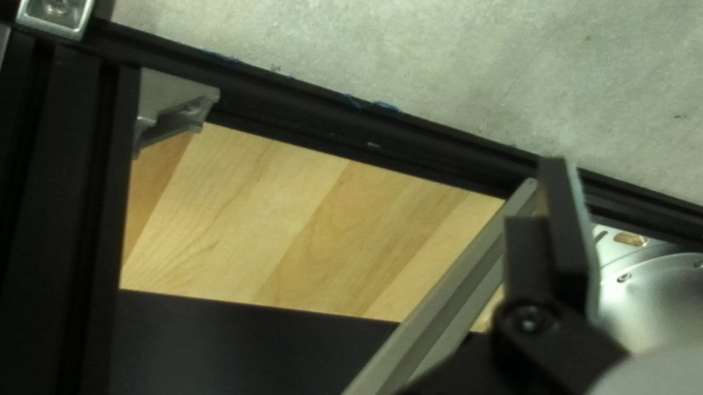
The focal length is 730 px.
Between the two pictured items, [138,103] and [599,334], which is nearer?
[599,334]

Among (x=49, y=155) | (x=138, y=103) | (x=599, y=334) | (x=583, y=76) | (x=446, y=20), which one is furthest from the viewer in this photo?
(x=583, y=76)

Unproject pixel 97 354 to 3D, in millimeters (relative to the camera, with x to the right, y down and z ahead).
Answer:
(-60, 38, 191)

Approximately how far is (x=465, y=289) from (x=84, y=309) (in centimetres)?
14.0

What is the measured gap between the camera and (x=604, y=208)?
1.287ft

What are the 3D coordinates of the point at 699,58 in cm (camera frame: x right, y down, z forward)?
(17.1, -6.8, 33.5)

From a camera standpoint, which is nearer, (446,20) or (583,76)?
(446,20)

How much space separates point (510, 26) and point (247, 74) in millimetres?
111

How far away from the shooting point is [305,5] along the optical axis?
284mm

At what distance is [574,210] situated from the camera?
0.120 metres

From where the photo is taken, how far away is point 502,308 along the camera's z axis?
0.106 m

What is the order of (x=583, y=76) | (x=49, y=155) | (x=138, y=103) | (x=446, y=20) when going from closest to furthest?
(x=49, y=155)
(x=138, y=103)
(x=446, y=20)
(x=583, y=76)

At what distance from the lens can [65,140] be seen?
0.771 feet

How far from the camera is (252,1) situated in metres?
0.280

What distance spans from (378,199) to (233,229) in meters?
0.074

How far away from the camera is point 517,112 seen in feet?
1.130

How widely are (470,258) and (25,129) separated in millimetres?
165

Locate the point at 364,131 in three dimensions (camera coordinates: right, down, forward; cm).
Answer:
(0.6, -2.8, 31.5)

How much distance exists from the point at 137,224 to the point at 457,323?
0.175 metres

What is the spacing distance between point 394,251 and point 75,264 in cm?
23.5

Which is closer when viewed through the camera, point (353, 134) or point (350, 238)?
point (353, 134)

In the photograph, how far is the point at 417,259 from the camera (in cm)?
43.3

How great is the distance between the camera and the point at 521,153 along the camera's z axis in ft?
1.185
